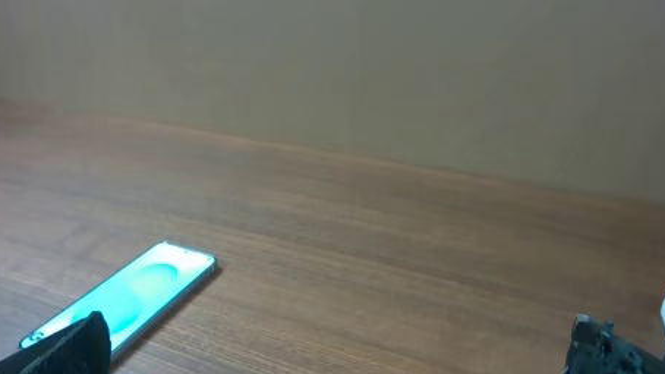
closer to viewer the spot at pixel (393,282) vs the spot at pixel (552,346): The spot at pixel (552,346)
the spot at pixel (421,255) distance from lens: 447 mm
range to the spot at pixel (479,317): 376 mm
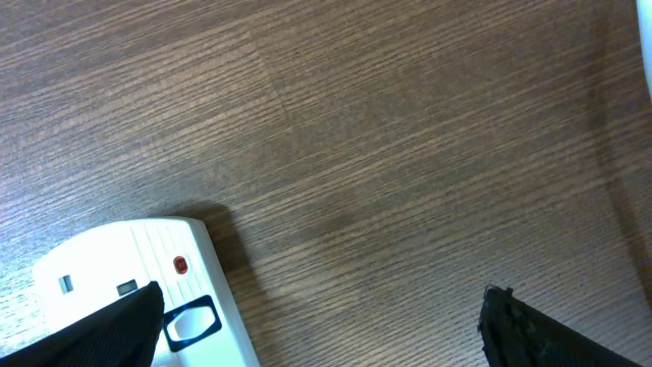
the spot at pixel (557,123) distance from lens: 159 mm
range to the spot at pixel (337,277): 153 mm
